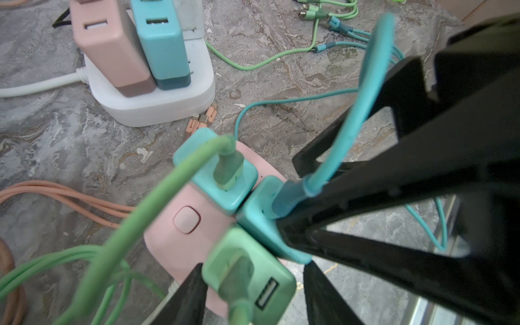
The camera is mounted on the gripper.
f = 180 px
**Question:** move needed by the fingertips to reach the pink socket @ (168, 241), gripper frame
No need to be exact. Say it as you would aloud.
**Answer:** Five centimetres left, zero centimetres up and two centimetres forward.

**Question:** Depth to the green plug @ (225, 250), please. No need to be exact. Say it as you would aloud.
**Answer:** Eight centimetres.

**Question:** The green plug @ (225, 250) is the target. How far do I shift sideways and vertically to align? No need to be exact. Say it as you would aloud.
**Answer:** One centimetre left and two centimetres up.

